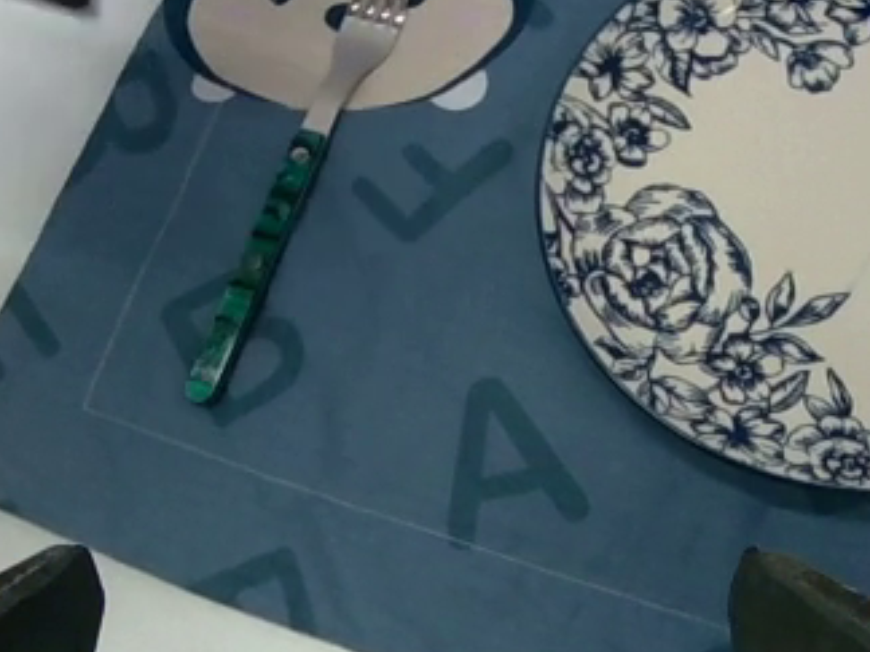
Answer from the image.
The green handle located at (245, 291) sits on which side of the fingers, left or right? Tell me briefly. -> Left, judging by the image.
Please say if the green-handled steel fork located at (377, 14) is on the left or right of the tool. Tell me briefly. -> Looks like left.
Are the gripper fingertips closer than 30 cm to the blue cartoon-face cloth placemat located at (420, 484)? True or false? -> true
